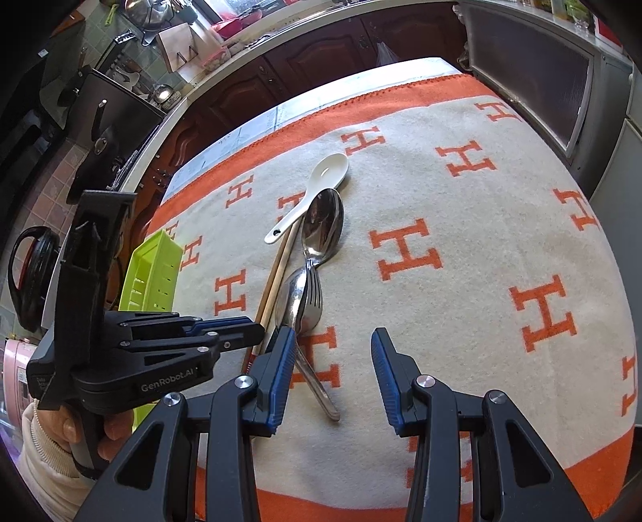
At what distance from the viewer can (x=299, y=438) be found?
157 millimetres

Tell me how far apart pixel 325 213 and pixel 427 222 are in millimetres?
83

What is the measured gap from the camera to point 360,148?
0.244 metres

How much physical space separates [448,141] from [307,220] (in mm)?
164

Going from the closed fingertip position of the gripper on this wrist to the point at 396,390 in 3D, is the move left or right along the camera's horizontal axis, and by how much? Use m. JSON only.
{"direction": "right", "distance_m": 0.021}

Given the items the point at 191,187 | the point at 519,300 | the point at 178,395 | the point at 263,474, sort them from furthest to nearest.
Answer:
the point at 191,187 → the point at 263,474 → the point at 519,300 → the point at 178,395

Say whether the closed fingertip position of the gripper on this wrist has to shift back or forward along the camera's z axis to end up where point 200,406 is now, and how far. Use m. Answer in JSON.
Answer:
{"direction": "back", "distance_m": 0.061}

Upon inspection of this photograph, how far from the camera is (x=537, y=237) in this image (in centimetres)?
13.8

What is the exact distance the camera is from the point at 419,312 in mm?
160

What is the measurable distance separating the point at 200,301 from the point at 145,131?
953 mm

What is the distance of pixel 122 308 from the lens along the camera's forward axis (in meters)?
0.284

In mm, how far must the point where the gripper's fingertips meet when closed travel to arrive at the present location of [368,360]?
46

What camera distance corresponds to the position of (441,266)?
0.165m

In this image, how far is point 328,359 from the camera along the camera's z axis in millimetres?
173

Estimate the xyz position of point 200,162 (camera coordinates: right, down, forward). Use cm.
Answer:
(-29.5, -25.2, 44.9)

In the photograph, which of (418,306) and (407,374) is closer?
(407,374)

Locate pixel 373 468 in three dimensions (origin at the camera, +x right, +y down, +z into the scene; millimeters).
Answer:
(28, 131, 128)

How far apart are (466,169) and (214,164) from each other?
16.77 inches

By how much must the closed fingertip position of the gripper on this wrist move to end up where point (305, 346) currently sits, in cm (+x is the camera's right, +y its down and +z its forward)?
(-2.2, 1.8, 5.6)

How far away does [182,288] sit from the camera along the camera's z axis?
0.937 feet

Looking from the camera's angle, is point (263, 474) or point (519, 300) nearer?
point (519, 300)

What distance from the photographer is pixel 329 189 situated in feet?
0.660

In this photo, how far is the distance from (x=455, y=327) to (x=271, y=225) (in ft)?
0.660

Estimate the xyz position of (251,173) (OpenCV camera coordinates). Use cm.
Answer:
(-11.4, -14.5, 31.4)

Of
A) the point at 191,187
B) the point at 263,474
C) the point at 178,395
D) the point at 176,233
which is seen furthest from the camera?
the point at 191,187

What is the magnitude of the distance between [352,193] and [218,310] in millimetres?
182
